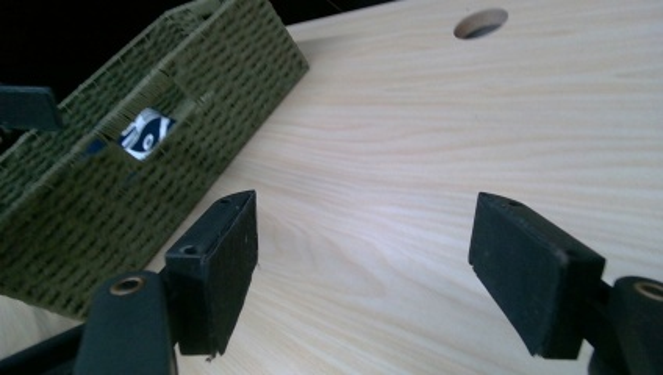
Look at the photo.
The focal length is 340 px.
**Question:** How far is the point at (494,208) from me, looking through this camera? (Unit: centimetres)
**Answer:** Its depth is about 8.7 centimetres.

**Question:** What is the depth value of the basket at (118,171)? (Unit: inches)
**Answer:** 12.3 inches from the camera.

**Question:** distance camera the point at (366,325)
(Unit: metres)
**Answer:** Roughly 0.200 metres from the viewpoint.

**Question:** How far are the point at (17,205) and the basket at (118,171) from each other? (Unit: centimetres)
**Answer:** Just about 7.5 centimetres.

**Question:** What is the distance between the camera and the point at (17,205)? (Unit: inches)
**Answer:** The depth is 10.6 inches.

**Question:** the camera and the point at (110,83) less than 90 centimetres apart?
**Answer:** yes

